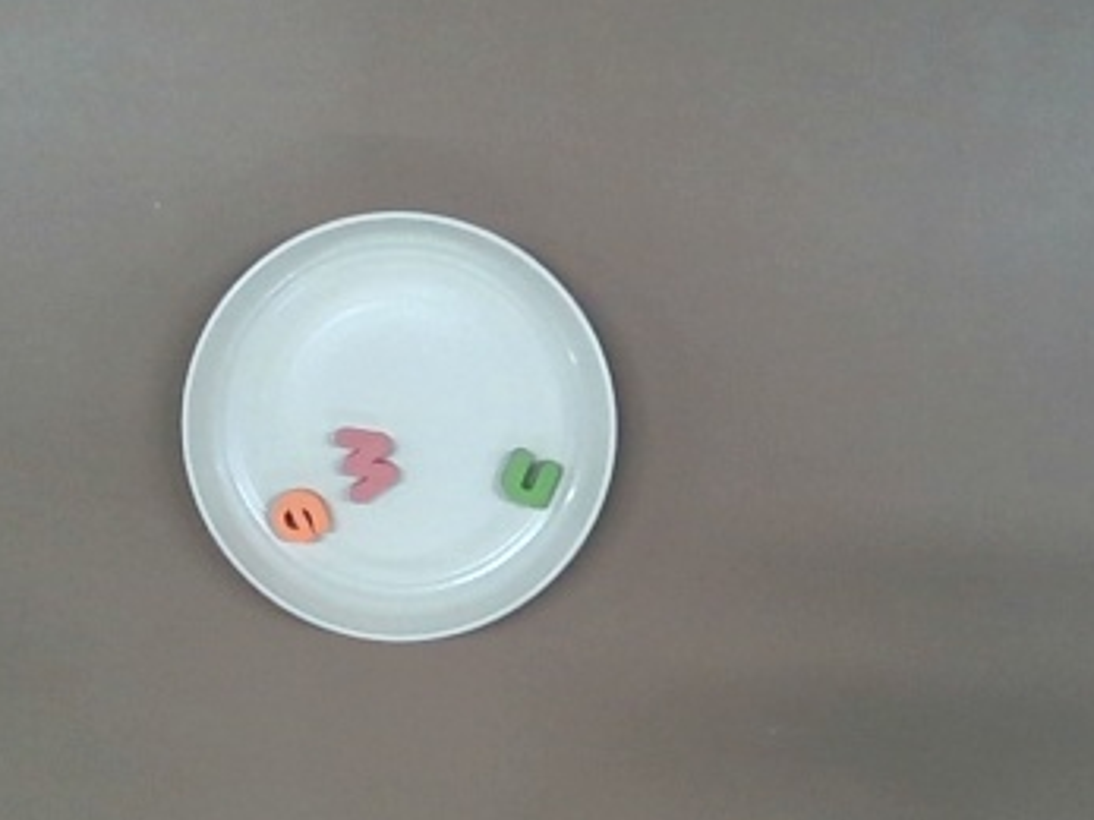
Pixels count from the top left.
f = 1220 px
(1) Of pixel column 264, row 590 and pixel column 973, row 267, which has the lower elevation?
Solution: Pixel column 973, row 267.
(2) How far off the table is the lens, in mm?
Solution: 577 millimeters.
